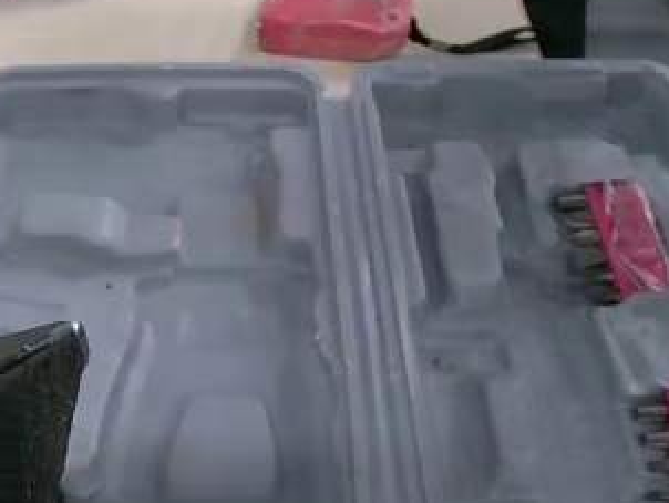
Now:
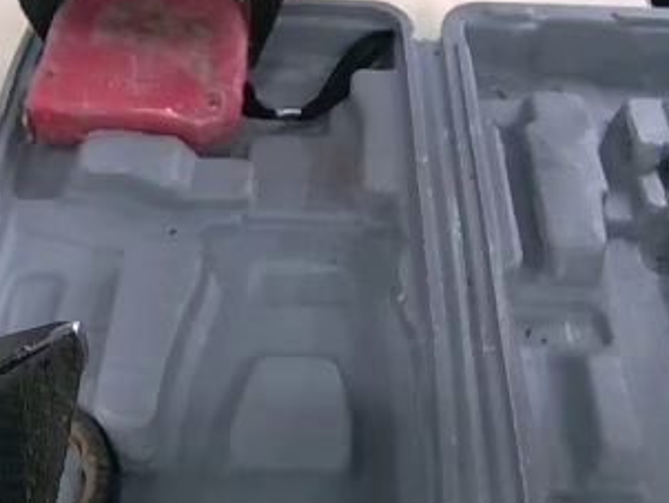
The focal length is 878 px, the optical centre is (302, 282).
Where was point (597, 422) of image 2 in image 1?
[496, 438]
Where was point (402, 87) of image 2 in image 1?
[315, 143]
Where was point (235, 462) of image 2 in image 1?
[173, 495]
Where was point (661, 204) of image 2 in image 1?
[552, 238]
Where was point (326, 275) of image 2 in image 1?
[250, 320]
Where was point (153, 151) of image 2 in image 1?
[88, 211]
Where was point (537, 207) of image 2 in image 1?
[439, 246]
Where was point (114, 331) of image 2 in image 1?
hidden
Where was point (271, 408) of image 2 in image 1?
[203, 444]
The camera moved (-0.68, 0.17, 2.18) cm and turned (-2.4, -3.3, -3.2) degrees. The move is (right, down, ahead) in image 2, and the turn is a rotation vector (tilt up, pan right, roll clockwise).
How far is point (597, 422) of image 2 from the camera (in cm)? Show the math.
Match in image 1: (496, 438)
Lens distortion: small
Without the rotation = (496, 438) rotated by (2.4, 3.3, 3.2) degrees = (540, 414)
Parallax in x = 540 - 597 = -57 px
Pixels from centre = 540 - 302 = 238 px
Depth = (focal length · move right - pixels from centre · move ahead) / parallax = (878 · (-0.68) - 238 · 2.18) / (-57) = (-597.04 - 518.84) / (-57) = -1115.88 / (-57) = 19.6 cm
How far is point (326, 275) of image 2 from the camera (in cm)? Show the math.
Match in image 1: (250, 320)
Lens distortion: small
Without the rotation = (250, 320) rotated by (2.4, 3.3, 3.2) degrees = (300, 282)
Parallax in x = 300 - 326 = -26 px
Pixels from centre = 300 - 302 = -2 px
Depth = (focal length · move right - pixels from centre · move ahead) / parallax = (878 · (-0.68) - (-2) · 2.18) / (-26) = (-597.04 - (-4.36)) / (-26) = -592.68 / (-26) = 22.8 cm
